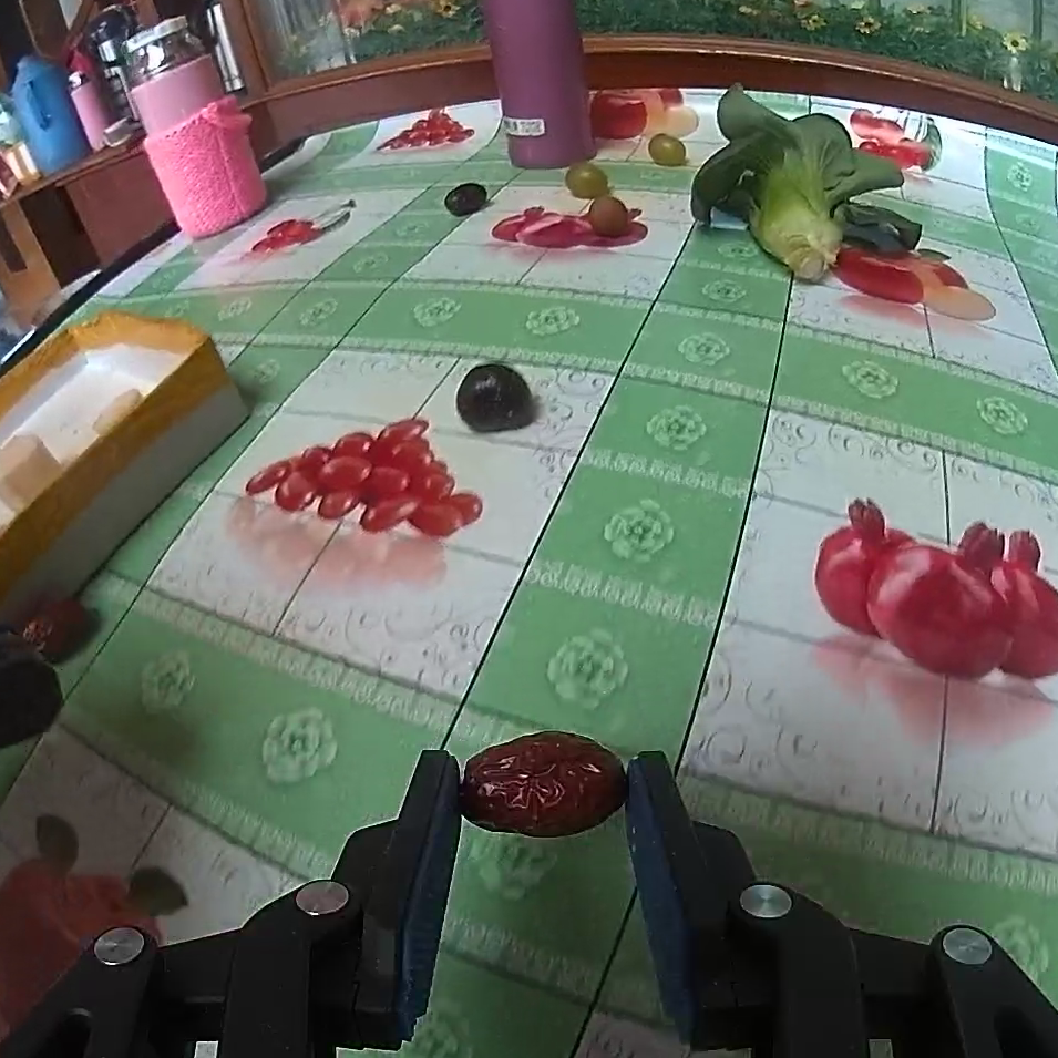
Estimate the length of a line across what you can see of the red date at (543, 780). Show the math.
Actual span ≈ 2.0 cm
Opposite edges: (543, 731), (543, 839)
Span in pixels = 839 - 731 = 108 px
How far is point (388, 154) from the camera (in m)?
0.486
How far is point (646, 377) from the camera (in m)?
0.246
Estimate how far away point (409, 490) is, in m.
0.225
